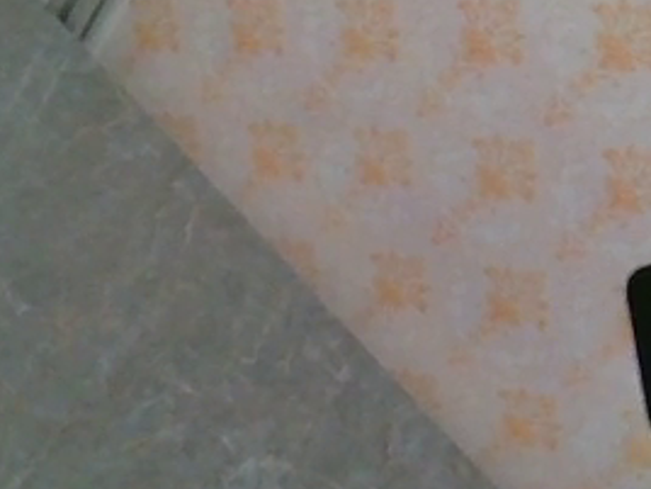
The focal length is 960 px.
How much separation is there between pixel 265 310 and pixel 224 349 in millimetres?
60

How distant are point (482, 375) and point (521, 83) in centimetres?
21.9

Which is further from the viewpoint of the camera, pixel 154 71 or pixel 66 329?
pixel 154 71

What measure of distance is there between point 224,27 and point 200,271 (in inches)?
8.24

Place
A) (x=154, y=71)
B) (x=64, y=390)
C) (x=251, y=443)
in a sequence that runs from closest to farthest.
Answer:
(x=64, y=390)
(x=251, y=443)
(x=154, y=71)

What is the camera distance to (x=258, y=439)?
576mm

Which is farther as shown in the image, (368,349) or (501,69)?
(368,349)

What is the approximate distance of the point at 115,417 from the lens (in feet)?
1.73

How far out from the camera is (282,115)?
0.75 m

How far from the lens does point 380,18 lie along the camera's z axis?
2.265 feet

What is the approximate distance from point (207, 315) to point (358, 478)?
0.14 meters

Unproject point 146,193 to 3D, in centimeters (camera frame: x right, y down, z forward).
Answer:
(-12.2, -3.4, 68.1)

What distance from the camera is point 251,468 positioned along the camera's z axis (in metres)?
0.56

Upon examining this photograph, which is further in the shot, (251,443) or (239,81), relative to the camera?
(239,81)

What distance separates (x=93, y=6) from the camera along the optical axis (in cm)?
78.5

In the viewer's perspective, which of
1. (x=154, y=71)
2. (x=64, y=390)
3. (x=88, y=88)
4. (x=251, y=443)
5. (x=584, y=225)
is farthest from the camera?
(x=154, y=71)

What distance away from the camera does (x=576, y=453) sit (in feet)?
2.26

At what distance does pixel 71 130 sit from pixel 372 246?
0.757ft

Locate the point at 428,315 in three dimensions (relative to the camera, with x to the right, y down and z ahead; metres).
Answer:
(0.079, 0.054, 0.725)

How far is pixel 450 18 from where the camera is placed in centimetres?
66.4

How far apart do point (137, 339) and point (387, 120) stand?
25.0cm

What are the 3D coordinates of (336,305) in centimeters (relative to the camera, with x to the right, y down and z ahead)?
(1.0, 4.9, 76.4)

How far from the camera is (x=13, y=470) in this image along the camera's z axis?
46.9cm
